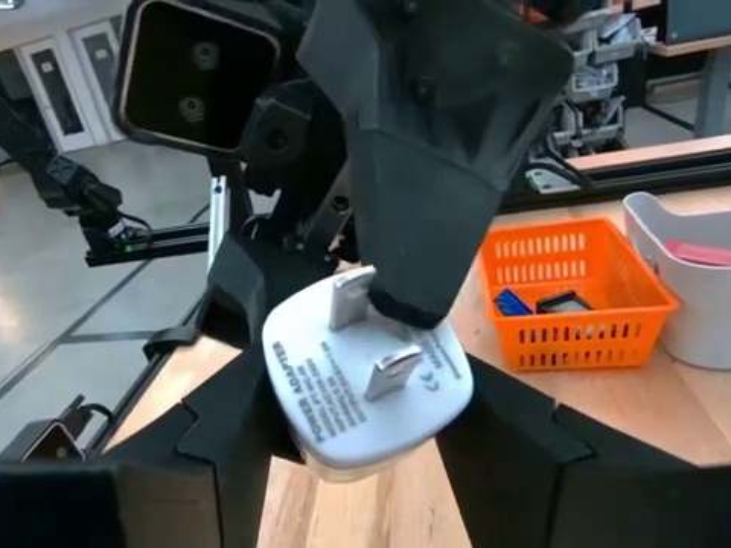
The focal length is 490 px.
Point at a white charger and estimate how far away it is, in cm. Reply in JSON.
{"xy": [369, 375], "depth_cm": 8.0}
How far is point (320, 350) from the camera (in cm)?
8.2
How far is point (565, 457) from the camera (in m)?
0.058
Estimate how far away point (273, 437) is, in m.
0.093
